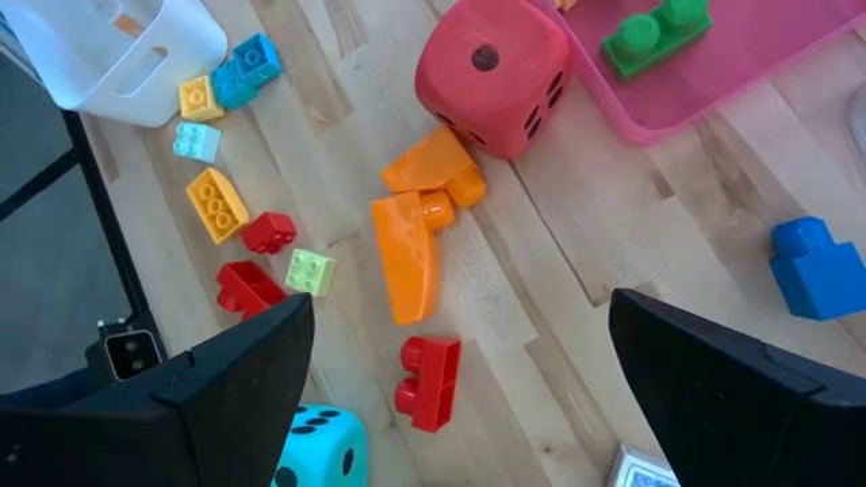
Checking the red die near (494,65) against the green brick near (311,268), the one with less depth is the red die.
The span of the blue brick near (257,58) from edge to edge is 36 millimetres.
In the real scene, the pink tray near (765,31) and the blue brick near (257,58) are separated by 392 millimetres, point to point.
